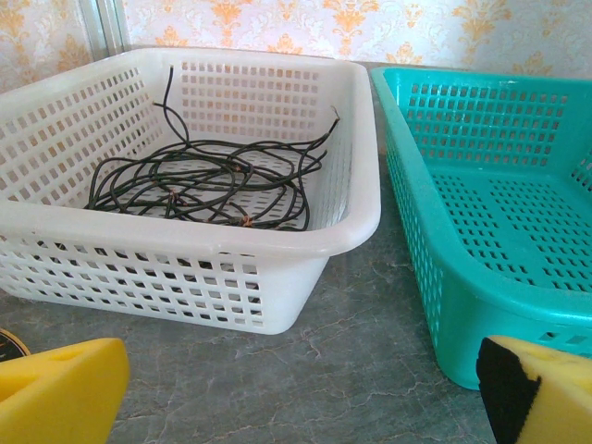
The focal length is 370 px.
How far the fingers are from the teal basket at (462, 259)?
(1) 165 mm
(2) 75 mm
2
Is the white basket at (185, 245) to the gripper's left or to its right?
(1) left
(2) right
1
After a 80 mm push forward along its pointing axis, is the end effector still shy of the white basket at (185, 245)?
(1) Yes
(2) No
2
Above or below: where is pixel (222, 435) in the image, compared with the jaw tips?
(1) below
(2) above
1
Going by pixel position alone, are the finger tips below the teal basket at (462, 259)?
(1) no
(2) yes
2
